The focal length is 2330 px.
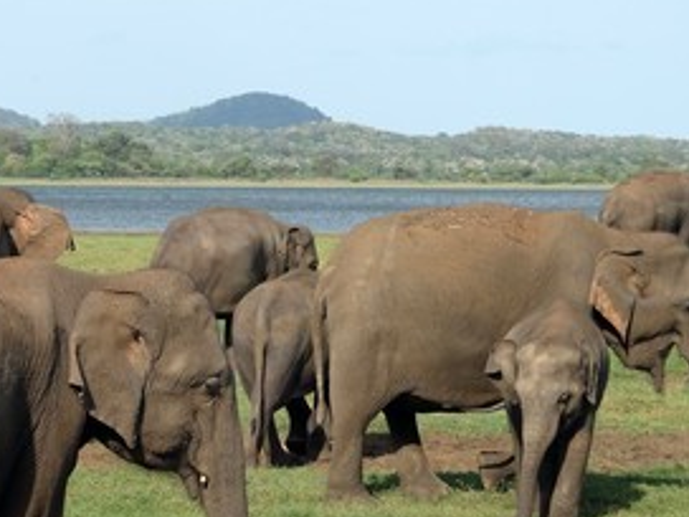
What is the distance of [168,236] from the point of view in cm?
2753

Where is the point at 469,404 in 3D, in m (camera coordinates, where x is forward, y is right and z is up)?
(16.55, 0.89, -1.03)

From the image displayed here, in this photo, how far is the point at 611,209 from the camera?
44.5 m

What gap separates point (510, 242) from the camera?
1648cm

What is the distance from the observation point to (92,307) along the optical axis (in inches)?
379

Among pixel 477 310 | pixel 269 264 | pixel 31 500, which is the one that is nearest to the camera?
pixel 31 500

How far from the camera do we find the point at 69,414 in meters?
9.60

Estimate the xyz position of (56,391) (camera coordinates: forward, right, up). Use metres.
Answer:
(9.57, -1.18, -0.55)

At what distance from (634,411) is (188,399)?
1261 centimetres

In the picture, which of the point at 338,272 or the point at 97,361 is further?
the point at 338,272

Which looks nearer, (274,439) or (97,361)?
(97,361)

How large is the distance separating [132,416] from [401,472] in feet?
24.1

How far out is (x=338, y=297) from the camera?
16595 mm

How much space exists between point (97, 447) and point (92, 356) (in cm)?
1047

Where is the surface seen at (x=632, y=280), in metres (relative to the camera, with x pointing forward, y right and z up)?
(16.30, 1.99, -0.15)

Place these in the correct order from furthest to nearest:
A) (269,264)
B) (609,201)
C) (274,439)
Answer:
1. (609,201)
2. (269,264)
3. (274,439)

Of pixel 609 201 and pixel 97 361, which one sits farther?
pixel 609 201

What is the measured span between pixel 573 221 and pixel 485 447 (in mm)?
3761

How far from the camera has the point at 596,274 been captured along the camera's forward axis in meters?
16.3

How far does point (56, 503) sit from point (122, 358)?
25.9 inches

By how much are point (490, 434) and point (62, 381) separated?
448 inches

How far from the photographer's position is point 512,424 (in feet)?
51.3

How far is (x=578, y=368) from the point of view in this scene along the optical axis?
589 inches
